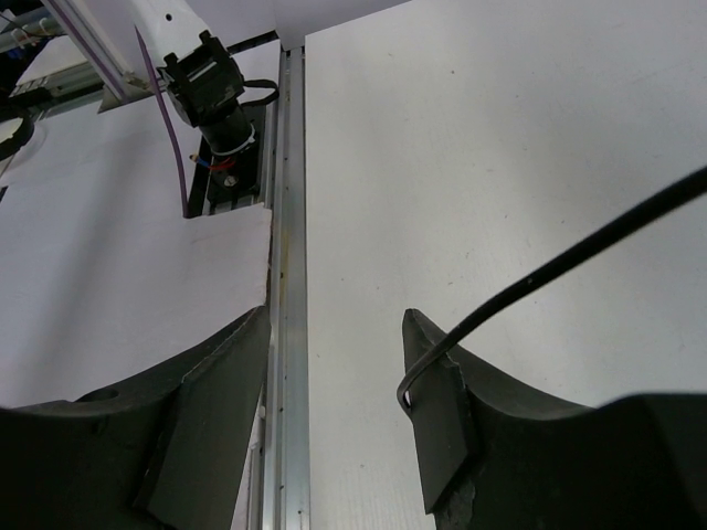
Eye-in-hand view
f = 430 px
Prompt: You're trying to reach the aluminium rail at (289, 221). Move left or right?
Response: left

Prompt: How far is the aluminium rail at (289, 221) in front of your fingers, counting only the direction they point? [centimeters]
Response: ~27.4 cm

